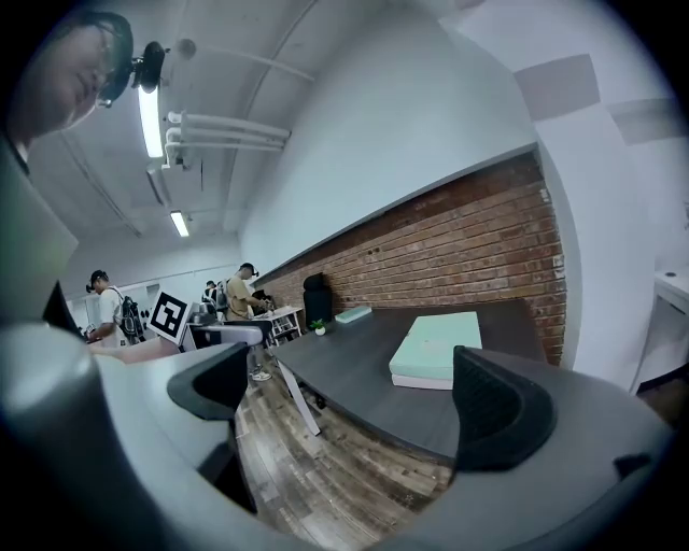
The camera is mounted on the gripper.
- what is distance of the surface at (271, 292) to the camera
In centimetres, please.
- That's 324.8 cm.
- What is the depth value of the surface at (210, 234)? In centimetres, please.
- Maybe 396.9 cm.
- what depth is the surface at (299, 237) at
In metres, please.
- It's roughly 1.695 m from the lens.
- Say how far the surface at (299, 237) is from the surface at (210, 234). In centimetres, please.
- Around 425.5 cm, point to point.
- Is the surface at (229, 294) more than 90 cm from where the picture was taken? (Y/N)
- Y
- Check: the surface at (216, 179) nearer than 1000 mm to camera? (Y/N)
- N
